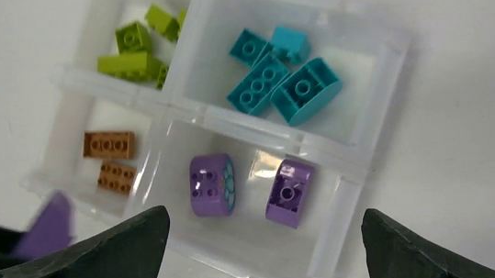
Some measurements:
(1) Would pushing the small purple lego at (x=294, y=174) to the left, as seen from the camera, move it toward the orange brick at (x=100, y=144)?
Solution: Yes.
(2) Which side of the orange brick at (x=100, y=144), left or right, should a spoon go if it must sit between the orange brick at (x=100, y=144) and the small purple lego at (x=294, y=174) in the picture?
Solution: Right.
